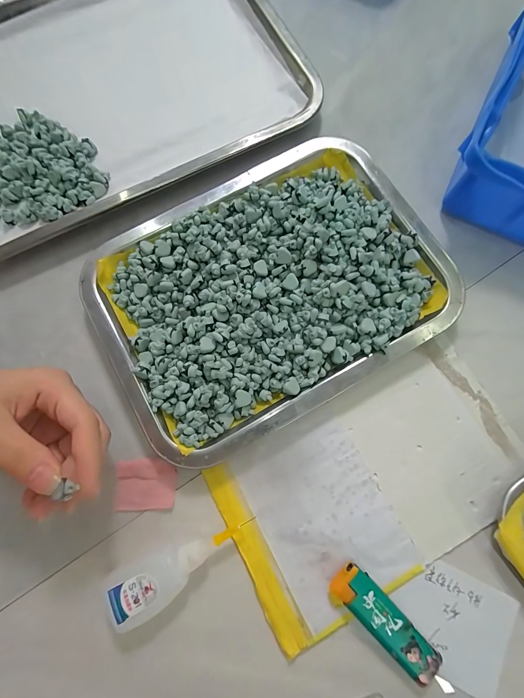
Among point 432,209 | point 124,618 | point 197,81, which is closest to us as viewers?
point 124,618

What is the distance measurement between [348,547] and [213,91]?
568 millimetres

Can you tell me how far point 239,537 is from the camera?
0.21 metres

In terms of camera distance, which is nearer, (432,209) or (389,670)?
(389,670)

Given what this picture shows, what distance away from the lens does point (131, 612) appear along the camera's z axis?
0.19m

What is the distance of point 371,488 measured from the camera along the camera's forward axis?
0.720ft

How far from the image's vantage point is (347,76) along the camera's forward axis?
311 millimetres

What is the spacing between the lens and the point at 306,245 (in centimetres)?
22.5

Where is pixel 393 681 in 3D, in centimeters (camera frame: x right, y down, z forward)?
(8.4, 21.4, 19.7)

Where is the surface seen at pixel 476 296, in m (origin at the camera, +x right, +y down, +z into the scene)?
(0.179, -0.044, 0.256)

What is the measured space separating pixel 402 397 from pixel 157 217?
24.0 centimetres

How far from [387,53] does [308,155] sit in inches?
6.92

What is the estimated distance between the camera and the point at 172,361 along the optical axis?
22.0 cm

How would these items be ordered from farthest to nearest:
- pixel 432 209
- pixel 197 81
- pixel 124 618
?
1. pixel 197 81
2. pixel 432 209
3. pixel 124 618

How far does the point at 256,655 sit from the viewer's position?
201 millimetres

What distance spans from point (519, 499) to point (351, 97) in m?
0.37

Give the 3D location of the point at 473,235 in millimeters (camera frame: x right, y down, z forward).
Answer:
(188, -101, 272)

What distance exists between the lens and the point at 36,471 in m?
0.16

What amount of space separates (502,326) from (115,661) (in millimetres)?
374

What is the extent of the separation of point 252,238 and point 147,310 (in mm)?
99

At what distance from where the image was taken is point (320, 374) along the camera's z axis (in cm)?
22.1

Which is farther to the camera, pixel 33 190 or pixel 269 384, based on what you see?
pixel 33 190

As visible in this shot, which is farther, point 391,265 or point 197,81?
point 197,81
